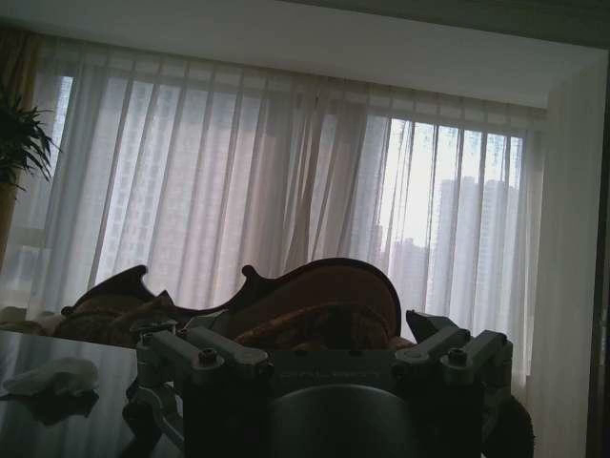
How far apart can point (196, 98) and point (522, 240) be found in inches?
98.52

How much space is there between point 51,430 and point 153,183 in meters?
2.382

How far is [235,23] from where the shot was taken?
201.3 cm

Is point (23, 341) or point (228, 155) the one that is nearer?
point (23, 341)

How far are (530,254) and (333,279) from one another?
1.623 metres

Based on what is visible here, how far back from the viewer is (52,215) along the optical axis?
2.507 m

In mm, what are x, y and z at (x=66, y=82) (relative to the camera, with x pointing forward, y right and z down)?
(2605, -1654, -1056)

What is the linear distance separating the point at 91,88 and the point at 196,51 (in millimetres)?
844

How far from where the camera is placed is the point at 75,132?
256.9 centimetres

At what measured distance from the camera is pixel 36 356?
1.850 feet

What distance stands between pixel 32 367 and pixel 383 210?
2318 millimetres

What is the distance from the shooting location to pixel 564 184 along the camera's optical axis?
6.408 ft

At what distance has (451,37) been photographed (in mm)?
1860

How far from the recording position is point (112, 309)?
1681mm

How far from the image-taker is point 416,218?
8.519ft

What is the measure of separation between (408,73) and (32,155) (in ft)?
7.377

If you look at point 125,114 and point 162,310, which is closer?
point 162,310

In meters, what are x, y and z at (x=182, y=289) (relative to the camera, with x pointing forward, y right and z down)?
(2.486, -0.788, 0.383)

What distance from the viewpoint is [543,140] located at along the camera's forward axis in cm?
265.6

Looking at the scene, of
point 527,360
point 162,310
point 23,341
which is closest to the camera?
point 23,341

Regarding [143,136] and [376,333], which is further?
[143,136]

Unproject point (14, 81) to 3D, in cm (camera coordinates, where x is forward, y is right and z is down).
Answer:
(244.3, -189.0, -99.6)

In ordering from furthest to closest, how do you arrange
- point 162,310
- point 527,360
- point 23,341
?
point 527,360, point 162,310, point 23,341
